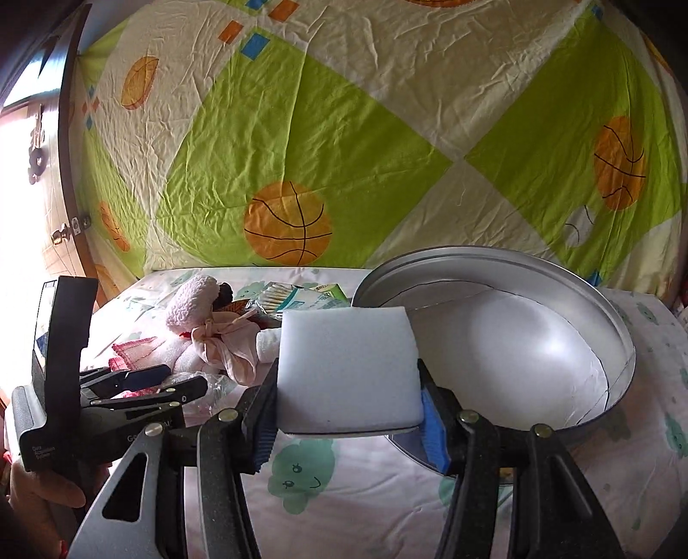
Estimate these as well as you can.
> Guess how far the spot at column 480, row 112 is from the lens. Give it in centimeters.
Close to 23.6 centimeters.
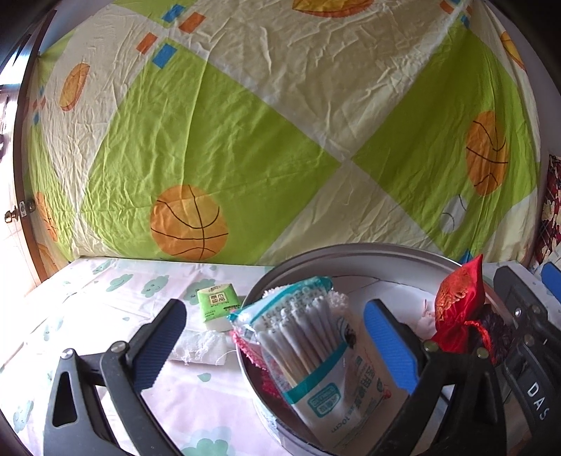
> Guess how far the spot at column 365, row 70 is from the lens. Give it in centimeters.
Close to 20.1 centimeters.
